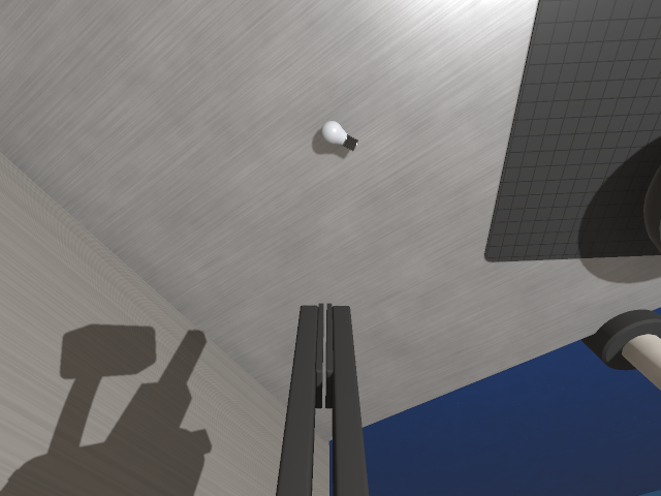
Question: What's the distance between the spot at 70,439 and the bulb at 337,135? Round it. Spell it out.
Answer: Thirty-two centimetres

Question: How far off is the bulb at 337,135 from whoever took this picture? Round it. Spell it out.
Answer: Twenty-eight centimetres

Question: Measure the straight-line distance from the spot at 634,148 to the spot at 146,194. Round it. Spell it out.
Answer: Forty-nine centimetres

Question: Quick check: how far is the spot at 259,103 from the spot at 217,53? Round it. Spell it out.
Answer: Five centimetres

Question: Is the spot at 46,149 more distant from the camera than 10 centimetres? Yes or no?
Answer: Yes

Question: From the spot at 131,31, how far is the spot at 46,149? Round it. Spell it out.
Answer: Fourteen centimetres

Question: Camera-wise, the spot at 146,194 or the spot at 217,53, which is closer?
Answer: The spot at 217,53

